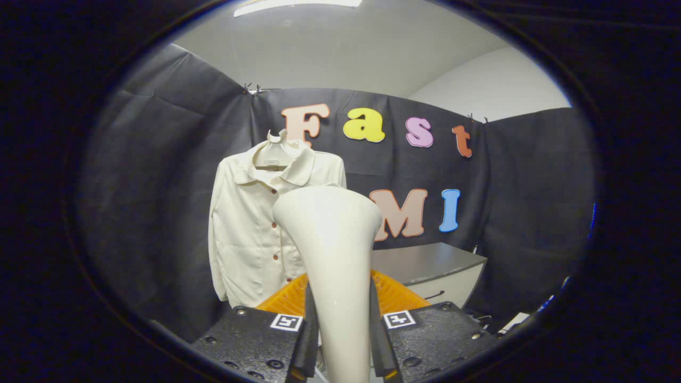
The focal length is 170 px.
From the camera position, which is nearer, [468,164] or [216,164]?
[216,164]

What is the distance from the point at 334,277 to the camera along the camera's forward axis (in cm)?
10.2

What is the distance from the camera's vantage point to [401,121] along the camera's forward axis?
877mm

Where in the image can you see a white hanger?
(276, 139)

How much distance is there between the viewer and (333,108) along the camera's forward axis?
85.2 centimetres

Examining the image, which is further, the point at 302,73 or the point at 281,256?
the point at 302,73

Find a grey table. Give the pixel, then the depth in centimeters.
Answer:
(425, 264), 47.4 centimeters

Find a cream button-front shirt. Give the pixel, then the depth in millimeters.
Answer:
(250, 229), 406 millimeters

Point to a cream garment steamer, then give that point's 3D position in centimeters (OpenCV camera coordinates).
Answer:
(332, 250), at (-0.9, 4.4, 11.6)

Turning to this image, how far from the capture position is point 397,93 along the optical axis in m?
1.741

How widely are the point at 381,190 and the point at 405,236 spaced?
324mm

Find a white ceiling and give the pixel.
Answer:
[340, 47]

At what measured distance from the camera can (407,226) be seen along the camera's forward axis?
877mm

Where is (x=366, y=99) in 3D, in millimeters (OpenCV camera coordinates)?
(125, -664, 871)

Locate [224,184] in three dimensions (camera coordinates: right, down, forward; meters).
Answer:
(-0.359, -0.040, 0.417)

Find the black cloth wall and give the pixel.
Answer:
(159, 186)

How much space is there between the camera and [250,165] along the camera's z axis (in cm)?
41.8

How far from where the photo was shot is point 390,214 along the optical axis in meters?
0.867

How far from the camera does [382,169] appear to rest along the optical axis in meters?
0.863

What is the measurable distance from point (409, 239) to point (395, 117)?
2.655ft

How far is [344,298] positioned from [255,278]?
437 mm

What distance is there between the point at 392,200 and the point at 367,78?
1686 mm

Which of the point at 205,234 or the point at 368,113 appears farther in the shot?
the point at 368,113
